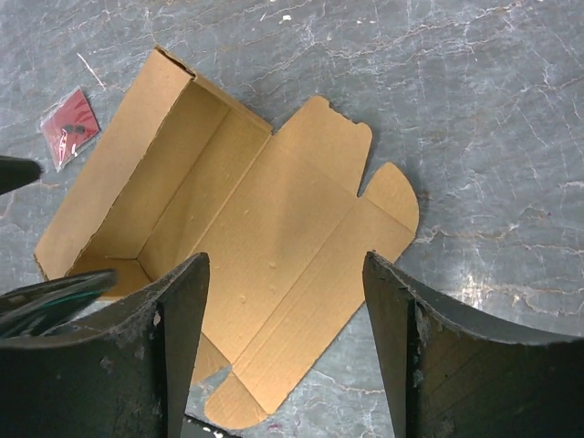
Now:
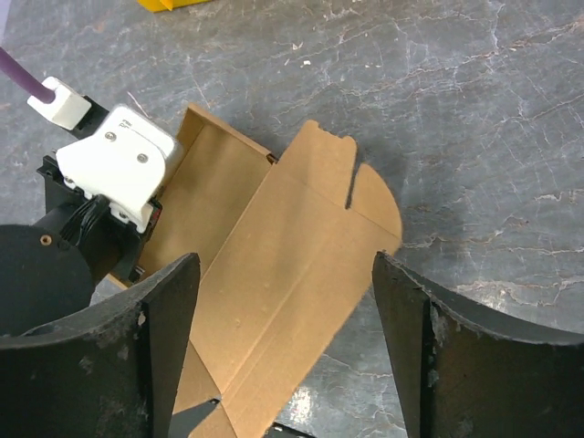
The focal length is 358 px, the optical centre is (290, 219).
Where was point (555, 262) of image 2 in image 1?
[581, 263]
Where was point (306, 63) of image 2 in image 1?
[285, 18]
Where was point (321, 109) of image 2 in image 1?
[303, 75]
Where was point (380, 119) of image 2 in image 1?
[374, 88]
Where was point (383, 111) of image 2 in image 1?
[378, 78]
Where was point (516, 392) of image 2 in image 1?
on the gripper
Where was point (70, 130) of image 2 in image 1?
moved
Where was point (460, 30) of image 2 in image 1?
out of view
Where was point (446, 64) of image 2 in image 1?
[456, 19]
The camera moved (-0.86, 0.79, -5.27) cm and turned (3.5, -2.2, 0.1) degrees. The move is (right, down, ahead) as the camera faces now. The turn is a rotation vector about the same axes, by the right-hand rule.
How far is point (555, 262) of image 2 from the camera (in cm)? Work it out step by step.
Match in image 1: (581, 263)
Lens distortion: small
Corrected for the turn = (581, 263) rotated by (-3.5, 2.2, -0.1) degrees = (608, 287)
Shift in x = 608 - 555 = 53 px
Pixels from centre = 608 - 290 = 318 px
Depth = (focal length · move right - pixels from centre · move ahead) / shift = (358 · (-0.86) - 318 · (-5.27)) / 53 = (-307.88 - (-1675.86)) / 53 = 1367.98 / 53 = 25.8 cm
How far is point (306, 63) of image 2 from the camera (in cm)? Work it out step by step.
Match in image 1: (285, 18)
Lens distortion: small
Corrected for the turn = (285, 18) rotated by (-3.5, 2.2, -0.1) degrees = (298, 46)
Shift in y = 46 - 63 = -17 px
Pixels from centre = 46 - 219 = -173 px
Depth = (focal length · move down - pixels from centre · move ahead) / shift = (358 · 0.79 - (-173) · (-5.27)) / (-17) = (282.82 - 911.71) / (-17) = -628.89 / (-17) = 37.0 cm
